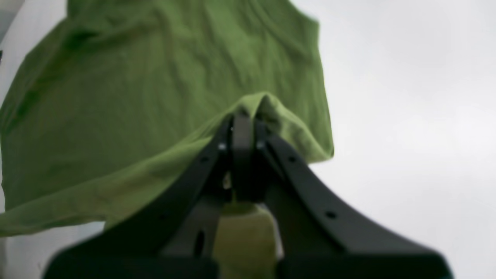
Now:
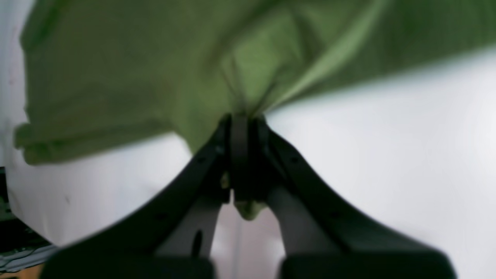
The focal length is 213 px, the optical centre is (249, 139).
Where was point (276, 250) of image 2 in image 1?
hidden
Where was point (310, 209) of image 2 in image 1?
on the gripper
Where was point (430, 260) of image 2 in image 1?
on the gripper
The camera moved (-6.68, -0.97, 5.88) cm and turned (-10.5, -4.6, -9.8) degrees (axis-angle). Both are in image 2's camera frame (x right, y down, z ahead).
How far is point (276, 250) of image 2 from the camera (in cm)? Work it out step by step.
Match in image 1: hidden, so can't triangulate
Depth by eye ≈ 16.1 cm
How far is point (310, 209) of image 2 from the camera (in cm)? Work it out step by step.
Match in image 1: it moves with the camera, so can't triangulate
Depth by eye ≈ 6.0 cm
